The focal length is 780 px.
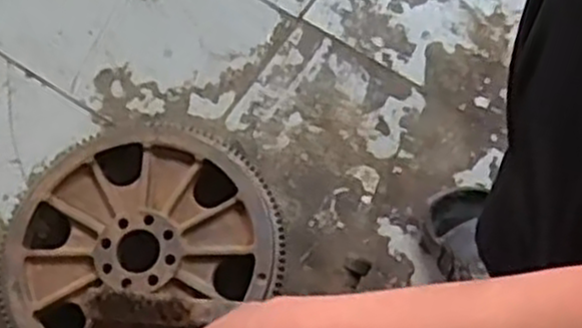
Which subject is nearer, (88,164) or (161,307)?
(161,307)

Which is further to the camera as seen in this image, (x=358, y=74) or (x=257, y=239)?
(x=358, y=74)

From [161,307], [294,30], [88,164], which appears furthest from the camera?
[294,30]

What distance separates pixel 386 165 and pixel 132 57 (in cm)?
34.2

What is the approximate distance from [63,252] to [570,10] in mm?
608

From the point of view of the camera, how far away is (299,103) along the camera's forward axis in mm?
954

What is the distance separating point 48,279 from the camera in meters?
0.849

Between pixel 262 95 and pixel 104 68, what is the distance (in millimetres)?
200

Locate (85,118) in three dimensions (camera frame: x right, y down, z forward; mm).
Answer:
(-251, -55, 957)

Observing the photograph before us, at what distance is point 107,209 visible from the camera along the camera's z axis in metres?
0.877

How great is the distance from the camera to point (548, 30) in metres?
0.461

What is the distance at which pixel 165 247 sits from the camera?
2.798 feet

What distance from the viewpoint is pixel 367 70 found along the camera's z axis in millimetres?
961

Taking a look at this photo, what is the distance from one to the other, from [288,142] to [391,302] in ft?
1.538

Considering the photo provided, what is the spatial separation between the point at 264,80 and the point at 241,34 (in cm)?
7.0

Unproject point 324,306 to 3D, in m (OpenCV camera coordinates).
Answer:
(0.022, 0.094, 0.512)

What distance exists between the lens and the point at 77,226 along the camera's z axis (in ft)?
2.867

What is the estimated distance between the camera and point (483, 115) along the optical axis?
927 mm

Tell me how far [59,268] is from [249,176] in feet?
0.766

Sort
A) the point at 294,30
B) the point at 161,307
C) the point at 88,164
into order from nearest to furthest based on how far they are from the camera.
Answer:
the point at 161,307 < the point at 88,164 < the point at 294,30

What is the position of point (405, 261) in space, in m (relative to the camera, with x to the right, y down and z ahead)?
(0.129, 0.110, 0.877)

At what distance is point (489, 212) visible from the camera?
722 mm
